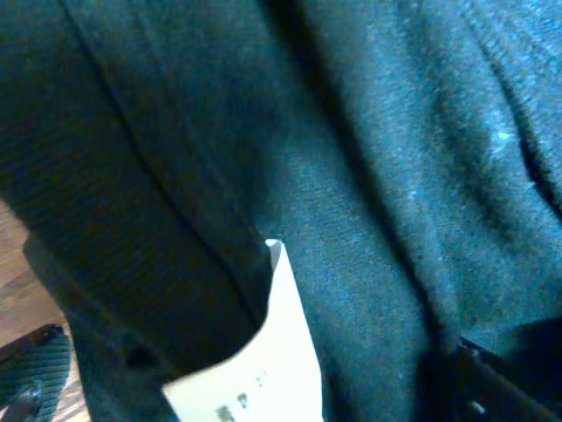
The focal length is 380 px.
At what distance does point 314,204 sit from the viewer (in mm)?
109

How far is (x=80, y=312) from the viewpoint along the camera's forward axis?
0.300 ft

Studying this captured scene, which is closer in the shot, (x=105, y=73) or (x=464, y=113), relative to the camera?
(x=105, y=73)

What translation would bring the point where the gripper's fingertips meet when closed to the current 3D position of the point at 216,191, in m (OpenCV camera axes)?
(-0.009, -0.039, 0.004)

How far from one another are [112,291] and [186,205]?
27 mm

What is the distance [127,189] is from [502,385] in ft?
0.286

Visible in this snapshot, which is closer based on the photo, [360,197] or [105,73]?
[105,73]

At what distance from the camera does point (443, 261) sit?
124 mm

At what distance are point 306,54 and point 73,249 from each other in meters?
0.075

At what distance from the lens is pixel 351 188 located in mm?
111

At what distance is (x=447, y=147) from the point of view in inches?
4.68

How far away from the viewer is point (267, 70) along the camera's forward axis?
0.098m

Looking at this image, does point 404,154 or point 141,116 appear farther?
point 404,154

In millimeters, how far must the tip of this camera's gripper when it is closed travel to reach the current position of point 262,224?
33

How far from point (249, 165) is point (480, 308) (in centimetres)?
9.1

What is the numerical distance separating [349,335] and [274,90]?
75 mm

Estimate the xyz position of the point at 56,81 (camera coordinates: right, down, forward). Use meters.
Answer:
(-0.050, -0.029, 0.081)

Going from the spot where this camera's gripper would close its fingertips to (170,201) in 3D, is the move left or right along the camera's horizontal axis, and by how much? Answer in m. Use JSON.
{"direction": "left", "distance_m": 0.019}

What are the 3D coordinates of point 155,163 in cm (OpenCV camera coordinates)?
(-3.1, -1.2, 9.1)

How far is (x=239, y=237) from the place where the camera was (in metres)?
0.100

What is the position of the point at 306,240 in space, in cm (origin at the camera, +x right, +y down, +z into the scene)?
(0.7, 0.9, 11.0)

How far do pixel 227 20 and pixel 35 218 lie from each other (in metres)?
0.065

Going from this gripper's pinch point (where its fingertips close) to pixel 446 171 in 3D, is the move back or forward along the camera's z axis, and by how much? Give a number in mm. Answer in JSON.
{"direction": "forward", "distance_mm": 27}

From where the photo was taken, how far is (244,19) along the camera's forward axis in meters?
0.092

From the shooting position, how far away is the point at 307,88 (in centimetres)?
10.2
